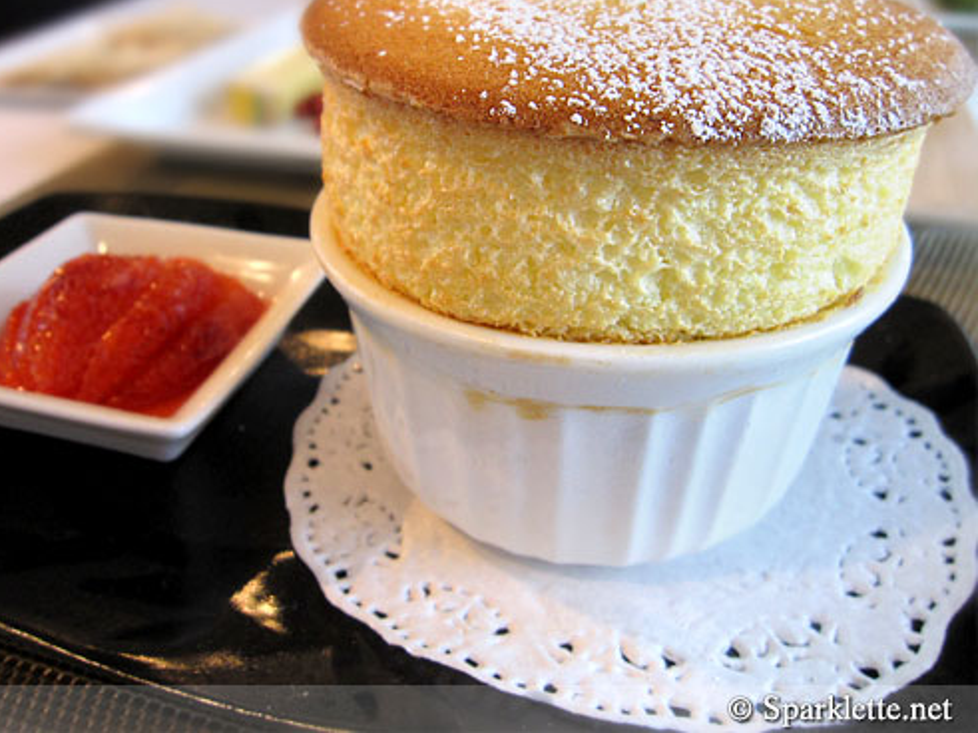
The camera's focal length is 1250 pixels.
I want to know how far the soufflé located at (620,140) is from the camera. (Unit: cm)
~18.1 cm
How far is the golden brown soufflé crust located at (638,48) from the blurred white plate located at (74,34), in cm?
~41.7 cm
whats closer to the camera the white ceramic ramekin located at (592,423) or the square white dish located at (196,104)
the white ceramic ramekin
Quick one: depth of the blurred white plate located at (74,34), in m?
~0.557 m
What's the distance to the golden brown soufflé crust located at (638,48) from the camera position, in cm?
~19.4 cm
